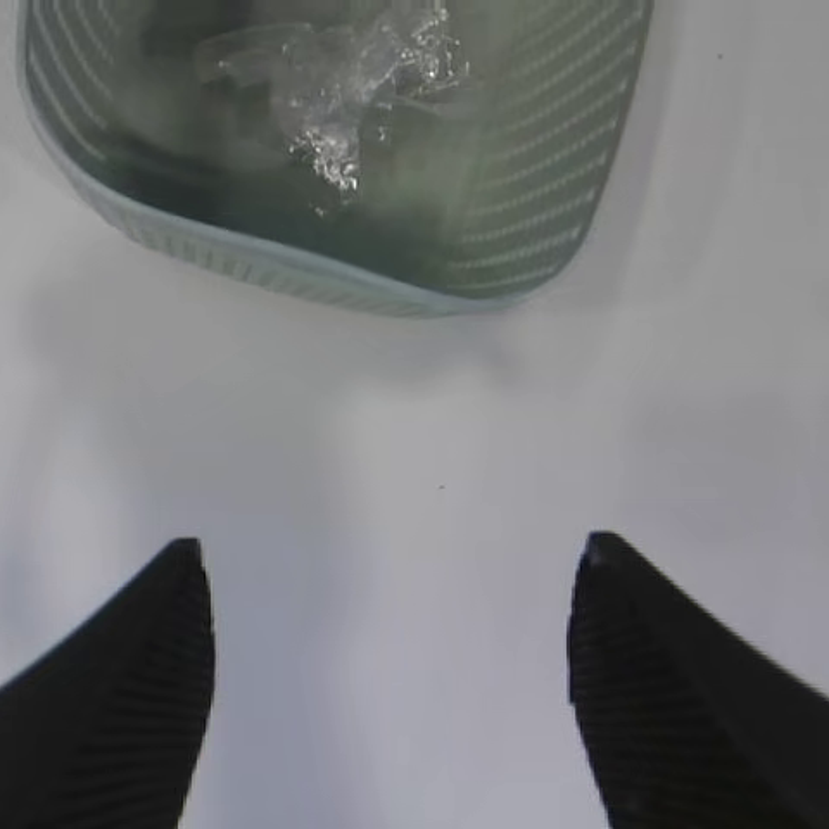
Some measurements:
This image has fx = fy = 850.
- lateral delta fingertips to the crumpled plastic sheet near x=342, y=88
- Left: 11 mm
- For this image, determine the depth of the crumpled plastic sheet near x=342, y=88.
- Around 265 mm
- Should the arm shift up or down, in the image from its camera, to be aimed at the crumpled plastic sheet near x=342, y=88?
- Up
